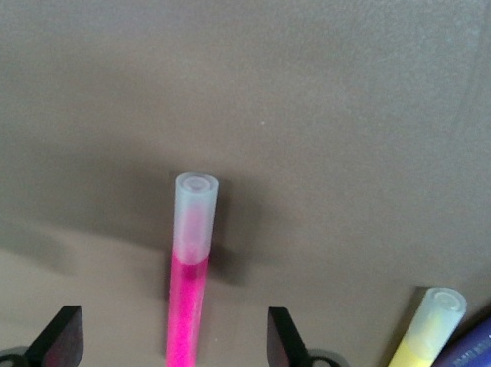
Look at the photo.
Turn this photo upside down. Is the gripper then to the right or left of the yellow pen at (x=427, y=331)?
right
Where would the dark purple pen at (x=484, y=341) land, top or bottom, once the image is given a quarter-turn clockwise?
bottom
Where, left or right, would the dark purple pen at (x=484, y=341) be in a left-right mirrored copy of the picture?
left
